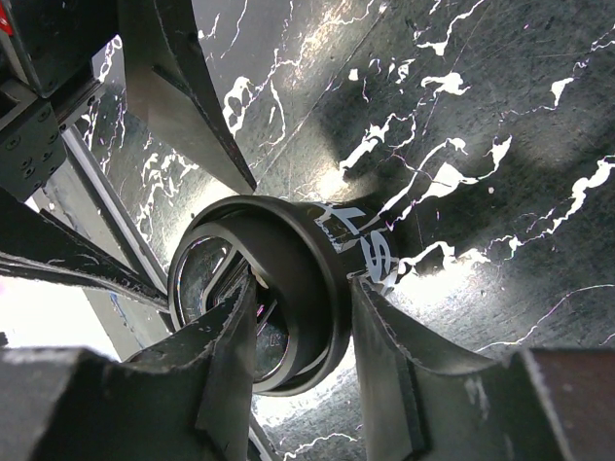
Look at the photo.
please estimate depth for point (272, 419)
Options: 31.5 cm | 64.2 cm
31.5 cm
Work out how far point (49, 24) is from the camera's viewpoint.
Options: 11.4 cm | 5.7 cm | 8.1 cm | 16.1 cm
11.4 cm
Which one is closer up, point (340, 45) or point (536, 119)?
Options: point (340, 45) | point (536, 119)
point (536, 119)
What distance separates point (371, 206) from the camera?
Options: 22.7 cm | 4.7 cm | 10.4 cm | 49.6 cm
22.7 cm
